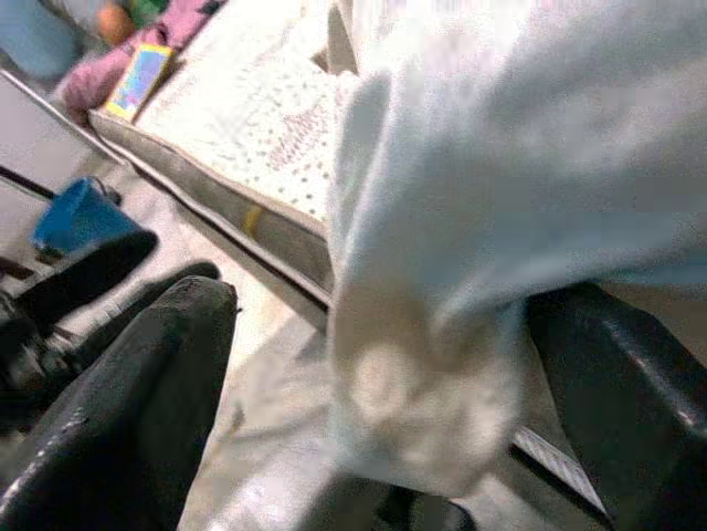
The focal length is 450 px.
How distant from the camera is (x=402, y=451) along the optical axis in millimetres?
108

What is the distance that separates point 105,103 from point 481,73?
1263 millimetres

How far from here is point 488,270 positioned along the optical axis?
8.6cm

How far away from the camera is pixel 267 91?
563 millimetres

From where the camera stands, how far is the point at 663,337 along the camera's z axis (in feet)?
0.218

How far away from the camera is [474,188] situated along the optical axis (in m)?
0.078

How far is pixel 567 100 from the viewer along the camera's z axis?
2.67 inches

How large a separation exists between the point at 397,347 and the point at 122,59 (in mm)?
1194

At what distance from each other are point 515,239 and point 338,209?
41mm

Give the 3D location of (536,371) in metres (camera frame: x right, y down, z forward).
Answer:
(0.039, 0.024, 0.097)

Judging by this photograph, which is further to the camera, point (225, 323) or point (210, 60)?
point (210, 60)

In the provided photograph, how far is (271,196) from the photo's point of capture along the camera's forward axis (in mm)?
423

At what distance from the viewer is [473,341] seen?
0.097 meters

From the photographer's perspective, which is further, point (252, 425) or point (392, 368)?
point (252, 425)

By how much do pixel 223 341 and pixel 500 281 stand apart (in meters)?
0.057

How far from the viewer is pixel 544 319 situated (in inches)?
3.53

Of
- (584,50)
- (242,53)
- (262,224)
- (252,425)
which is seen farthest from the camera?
(252,425)

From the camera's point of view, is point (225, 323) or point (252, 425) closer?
point (225, 323)

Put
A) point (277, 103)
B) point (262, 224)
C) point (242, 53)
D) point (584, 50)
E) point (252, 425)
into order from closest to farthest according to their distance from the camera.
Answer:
1. point (584, 50)
2. point (262, 224)
3. point (277, 103)
4. point (242, 53)
5. point (252, 425)

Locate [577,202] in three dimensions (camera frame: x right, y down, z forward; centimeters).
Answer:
(3.6, -0.9, 7.3)

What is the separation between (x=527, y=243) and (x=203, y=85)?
79.8 cm

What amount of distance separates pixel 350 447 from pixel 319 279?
0.257 metres

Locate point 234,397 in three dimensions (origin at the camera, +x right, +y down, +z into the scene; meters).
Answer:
(-0.249, 0.284, 0.942)
